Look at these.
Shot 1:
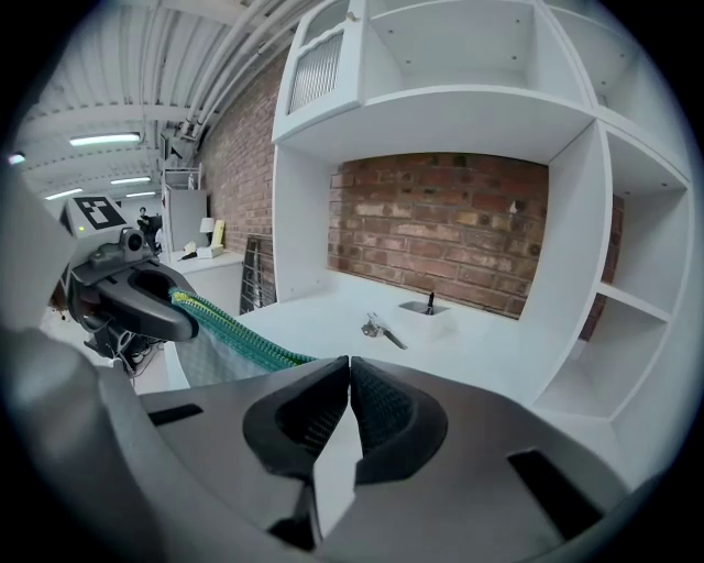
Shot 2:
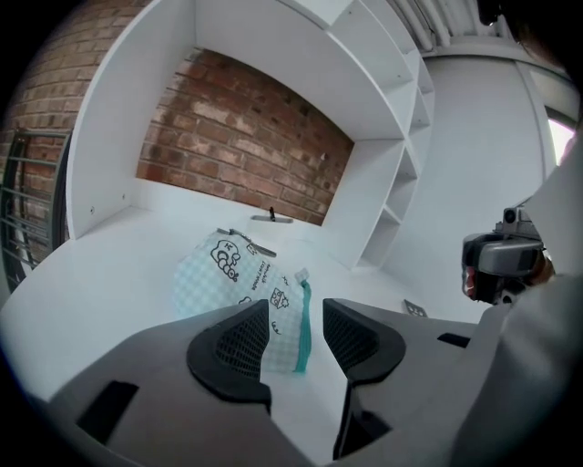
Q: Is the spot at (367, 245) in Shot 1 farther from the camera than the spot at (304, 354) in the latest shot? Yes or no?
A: yes
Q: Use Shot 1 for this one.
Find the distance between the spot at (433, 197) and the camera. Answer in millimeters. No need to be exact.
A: 473
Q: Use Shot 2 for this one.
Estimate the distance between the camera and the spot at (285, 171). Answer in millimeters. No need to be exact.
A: 533
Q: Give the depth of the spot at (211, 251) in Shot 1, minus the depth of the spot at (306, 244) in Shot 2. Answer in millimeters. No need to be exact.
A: 649
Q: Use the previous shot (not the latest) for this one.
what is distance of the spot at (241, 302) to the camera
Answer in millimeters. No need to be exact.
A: 1089
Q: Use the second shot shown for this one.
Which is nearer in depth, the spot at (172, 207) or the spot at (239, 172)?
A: spot at (172, 207)
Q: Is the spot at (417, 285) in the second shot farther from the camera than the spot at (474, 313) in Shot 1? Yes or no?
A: yes
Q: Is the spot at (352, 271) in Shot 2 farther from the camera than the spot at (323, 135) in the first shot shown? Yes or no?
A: yes
